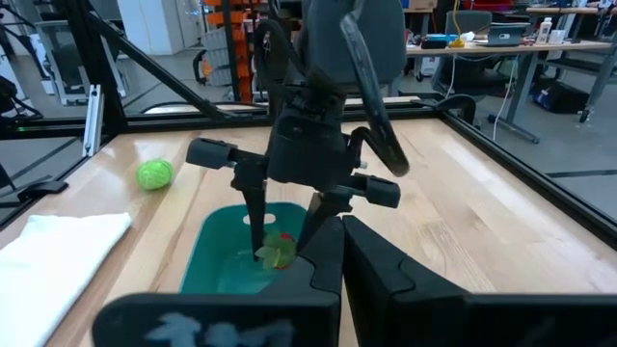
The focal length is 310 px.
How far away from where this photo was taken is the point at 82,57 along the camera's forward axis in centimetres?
60.3

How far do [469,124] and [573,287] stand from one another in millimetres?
419

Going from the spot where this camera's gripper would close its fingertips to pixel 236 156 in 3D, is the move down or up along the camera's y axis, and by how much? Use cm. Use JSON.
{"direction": "up", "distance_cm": 3.4}

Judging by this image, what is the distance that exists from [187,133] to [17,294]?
43.2cm

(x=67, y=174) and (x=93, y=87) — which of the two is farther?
(x=93, y=87)

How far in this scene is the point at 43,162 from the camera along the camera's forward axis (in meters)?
2.401

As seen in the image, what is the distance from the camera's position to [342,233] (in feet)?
0.288

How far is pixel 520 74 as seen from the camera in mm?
2844

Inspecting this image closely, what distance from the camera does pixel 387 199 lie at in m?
0.273

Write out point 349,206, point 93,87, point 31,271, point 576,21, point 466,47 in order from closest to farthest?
point 349,206 < point 31,271 < point 93,87 < point 466,47 < point 576,21

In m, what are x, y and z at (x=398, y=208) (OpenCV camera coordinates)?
(0.121, 0.046, 0.424)

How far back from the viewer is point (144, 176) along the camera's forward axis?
0.458m

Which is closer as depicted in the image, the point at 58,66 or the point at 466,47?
the point at 466,47

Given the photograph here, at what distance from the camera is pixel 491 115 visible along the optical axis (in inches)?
124.96

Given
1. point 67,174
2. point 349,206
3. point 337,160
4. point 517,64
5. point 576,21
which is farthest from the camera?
point 576,21

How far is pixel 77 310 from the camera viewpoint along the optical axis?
29.0cm

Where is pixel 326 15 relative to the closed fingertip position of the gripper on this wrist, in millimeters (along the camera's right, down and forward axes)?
(-1, -108, 67)

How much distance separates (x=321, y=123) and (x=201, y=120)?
0.532 metres

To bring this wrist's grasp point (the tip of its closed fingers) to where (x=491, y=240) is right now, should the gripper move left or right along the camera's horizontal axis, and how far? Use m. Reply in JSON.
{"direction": "right", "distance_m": 0.202}

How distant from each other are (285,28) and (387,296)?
0.748 ft

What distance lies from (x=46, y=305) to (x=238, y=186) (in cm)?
21.6

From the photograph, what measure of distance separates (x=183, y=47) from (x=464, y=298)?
19.843ft

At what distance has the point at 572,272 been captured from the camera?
31.8cm

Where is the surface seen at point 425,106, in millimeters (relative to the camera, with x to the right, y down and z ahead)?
(279, -164, 750)

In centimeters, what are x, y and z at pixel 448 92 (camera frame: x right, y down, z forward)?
(126.2, -75.1, 282.5)

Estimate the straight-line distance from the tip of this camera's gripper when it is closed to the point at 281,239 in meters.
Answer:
0.186

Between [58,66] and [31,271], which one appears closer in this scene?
[31,271]
